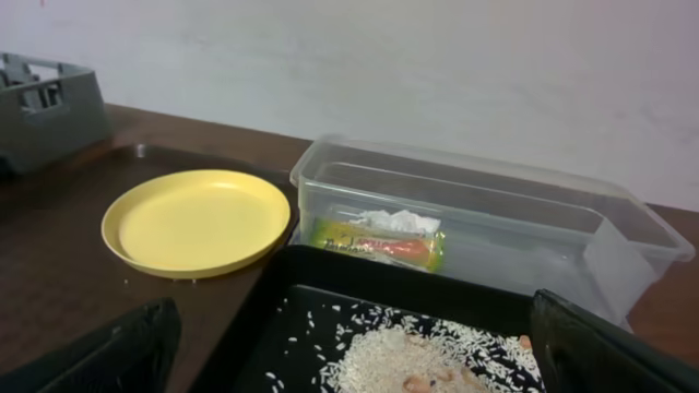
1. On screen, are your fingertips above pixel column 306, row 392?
Yes
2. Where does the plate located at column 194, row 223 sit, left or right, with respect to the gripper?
Left
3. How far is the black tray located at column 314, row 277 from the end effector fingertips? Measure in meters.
Approx. 0.233 m
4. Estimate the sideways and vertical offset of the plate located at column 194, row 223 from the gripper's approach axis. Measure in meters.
Left 0.167 m; down 0.117 m
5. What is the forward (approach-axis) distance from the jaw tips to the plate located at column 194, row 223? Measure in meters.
Approx. 0.266 m
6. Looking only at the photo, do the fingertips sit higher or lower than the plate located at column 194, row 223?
Lower
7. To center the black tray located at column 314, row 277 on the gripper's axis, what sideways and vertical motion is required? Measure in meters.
Left 0.031 m; down 0.131 m
